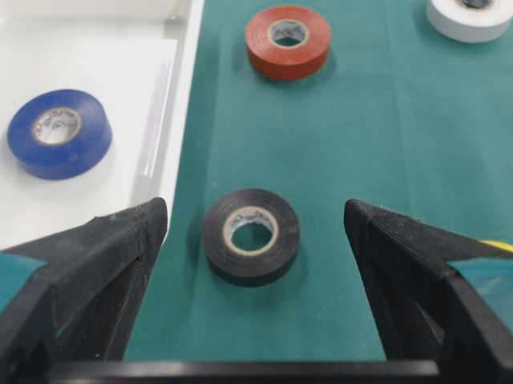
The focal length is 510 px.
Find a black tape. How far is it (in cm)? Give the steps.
Position in the image: (266, 266)
Opposite edges: (245, 189), (257, 284)
Size in the image = √((257 − 245)² + (284 − 189)²) = 96 px
True size ≈ 6.8 cm
Depth = focal length × true size ÷ size in the image = 510 × 6.8 ÷ 96 = 36.1 cm
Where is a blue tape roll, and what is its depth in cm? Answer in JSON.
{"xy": [59, 134], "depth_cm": 40.8}
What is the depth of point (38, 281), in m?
0.09
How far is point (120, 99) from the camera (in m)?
0.43
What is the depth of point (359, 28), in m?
0.47
